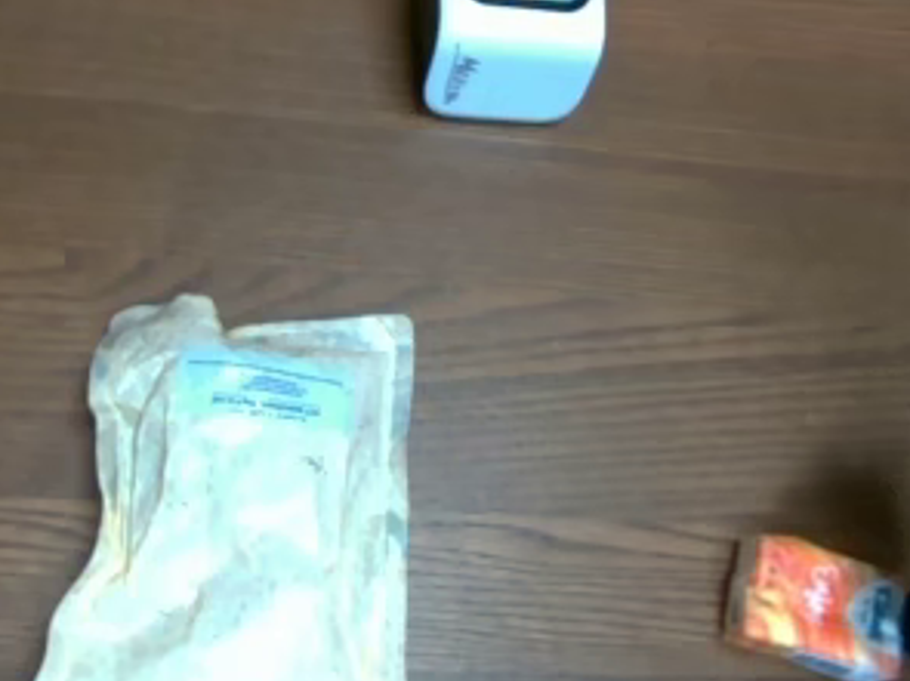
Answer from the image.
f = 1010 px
<question>If the camera were level and pointing due north, would the orange tissue pack be toward the east or west?
1. west 2. east</question>
<answer>2.</answer>
<question>If the orange tissue pack were shoved to the left across the picture, would it head toward the middle or the edge?
1. the middle 2. the edge</question>
<answer>1.</answer>
